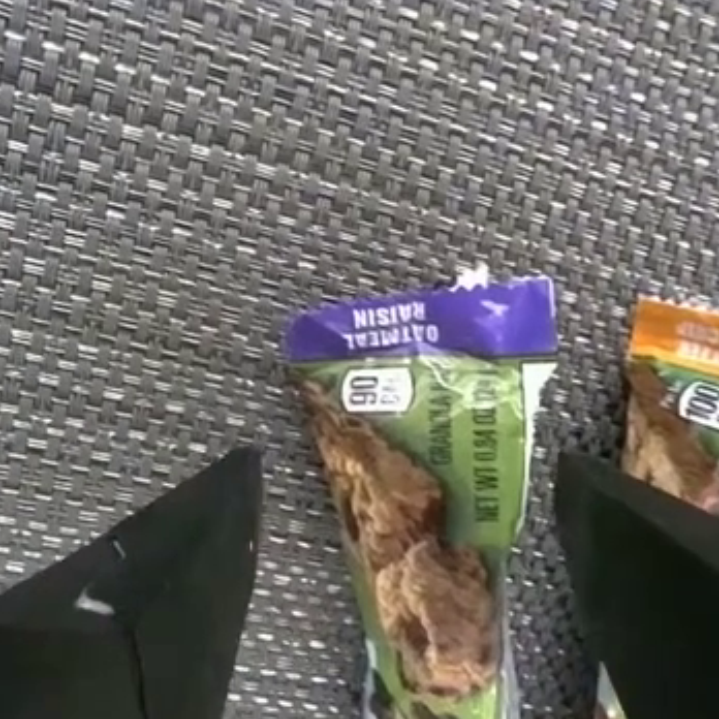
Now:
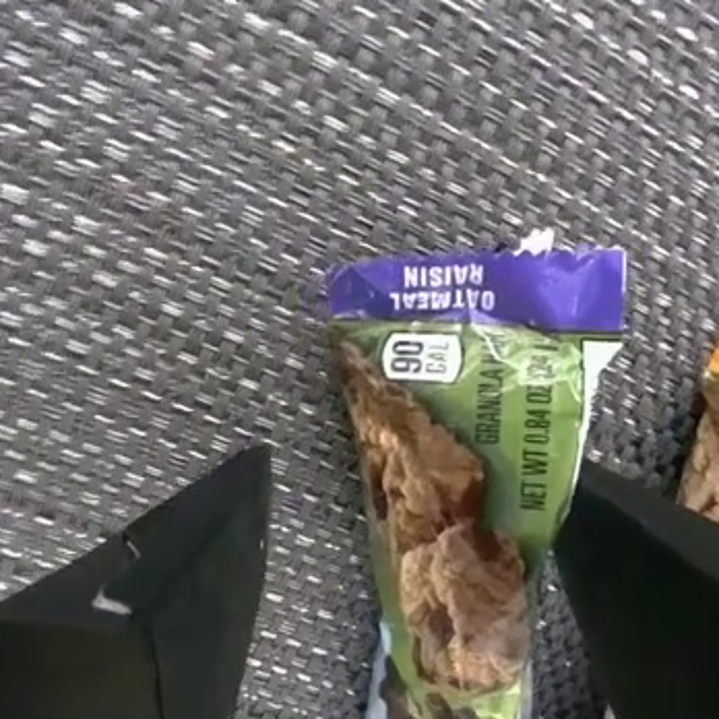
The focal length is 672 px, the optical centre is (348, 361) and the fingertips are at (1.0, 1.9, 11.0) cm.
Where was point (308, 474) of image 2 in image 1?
[273, 519]
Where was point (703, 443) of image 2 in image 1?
[633, 423]
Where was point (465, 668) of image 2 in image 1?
[443, 675]
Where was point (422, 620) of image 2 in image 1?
[400, 633]
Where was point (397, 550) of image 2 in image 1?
[371, 569]
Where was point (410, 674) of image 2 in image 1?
[395, 686]
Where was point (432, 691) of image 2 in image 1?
[416, 700]
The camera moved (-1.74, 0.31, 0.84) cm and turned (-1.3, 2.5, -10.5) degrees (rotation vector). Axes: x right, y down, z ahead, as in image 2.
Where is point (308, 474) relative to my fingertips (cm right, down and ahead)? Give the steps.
Same point in image 1: (273, 519)
Lens distortion: small
With the camera's turn undone = (273, 519) rotated by (1.3, -2.5, 10.5) degrees = (217, 485)
Shift in x = 217 - 308 = -91 px
Pixels from centre = 217 - 348 = -131 px
Depth = (focal length × move right - pixels from centre × move ahead) / shift = (672 × (-1.74) - (-131) × 0.84) / (-91) = (-1169.28 - (-110.04)) / (-91) = -1059.24 / (-91) = 11.6 cm
Right of the camera = (x - centre x) × depth / focal length = (308 - 348) × 11.6 / 672 = -0.7 cm
Down from the camera = (y - centre y) × depth / focal length = (474 - 361) × 11.6 / 672 = 2.0 cm
From the fingertips = (right, down, depth) - fingertips = (-0.7, 2.0, 11.6) - (1.0, 1.9, 11.0) = (-1.7, 0.1, 0.6) cm
If I closed now, would that point be between the fingertips? maybe
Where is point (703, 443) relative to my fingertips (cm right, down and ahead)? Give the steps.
Same point in image 1: (633, 423)
Lens distortion: small
With the camera's turn undone = (633, 423) rotated by (1.3, -2.5, 10.5) degrees = (584, 454)
Shift in x = 584 - 703 = -119 px
Pixels from centre = 584 - 348 = 236 px
Depth = (focal length × move right - pixels from centre × move ahead) / shift = (672 × (-1.74) - 236 × 0.84) / (-119) = (-1169.28 - 198.24) / (-119) = -1367.52 / (-119) = 11.5 cm
Right of the camera = (x - centre x) × depth / focal length = (703 - 348) × 11.5 / 672 = 6.1 cm
Down from the camera = (y - centre y) × depth / focal length = (443 - 361) × 11.5 / 672 = 1.4 cm
From the fingertips = (right, down, depth) - fingertips = (6.1, 1.4, 11.5) - (1.0, 1.9, 11.0) = (5.1, -0.5, 0.5) cm
If I closed now, would that point be between the fingertips? no
